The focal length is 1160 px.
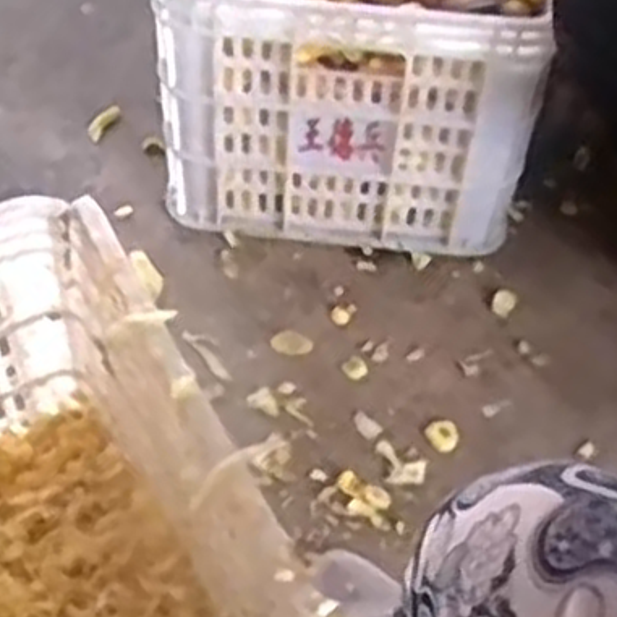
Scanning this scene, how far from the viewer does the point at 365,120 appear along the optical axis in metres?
1.025

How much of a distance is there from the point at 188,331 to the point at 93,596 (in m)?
0.313

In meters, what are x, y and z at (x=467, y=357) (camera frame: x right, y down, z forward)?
(0.147, 0.045, 1.070)

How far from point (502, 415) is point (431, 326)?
0.109 meters

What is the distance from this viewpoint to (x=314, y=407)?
1.039 m

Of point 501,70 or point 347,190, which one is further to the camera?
point 347,190

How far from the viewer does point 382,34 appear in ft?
3.092

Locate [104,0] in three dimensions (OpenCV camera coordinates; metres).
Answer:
(-0.232, -0.349, 1.314)

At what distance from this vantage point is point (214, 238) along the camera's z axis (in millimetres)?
1146

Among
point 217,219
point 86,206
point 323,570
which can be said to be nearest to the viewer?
point 86,206

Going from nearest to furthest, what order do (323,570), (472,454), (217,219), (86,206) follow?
1. (86,206)
2. (323,570)
3. (472,454)
4. (217,219)

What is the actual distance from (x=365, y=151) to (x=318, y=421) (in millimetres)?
248

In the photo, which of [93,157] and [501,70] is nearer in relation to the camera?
[501,70]

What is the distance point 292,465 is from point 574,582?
59.7cm

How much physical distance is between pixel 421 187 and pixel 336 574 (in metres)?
0.376

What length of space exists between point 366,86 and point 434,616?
24.57 inches

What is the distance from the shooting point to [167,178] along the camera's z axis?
118.4 centimetres

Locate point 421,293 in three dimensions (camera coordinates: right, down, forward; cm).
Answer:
(10.9, -1.4, 110.9)

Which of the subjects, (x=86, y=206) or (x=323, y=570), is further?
(x=323, y=570)

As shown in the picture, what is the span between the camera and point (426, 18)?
36.34 inches

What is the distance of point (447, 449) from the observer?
3.308ft

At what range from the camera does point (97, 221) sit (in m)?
0.785

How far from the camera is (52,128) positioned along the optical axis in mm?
1215
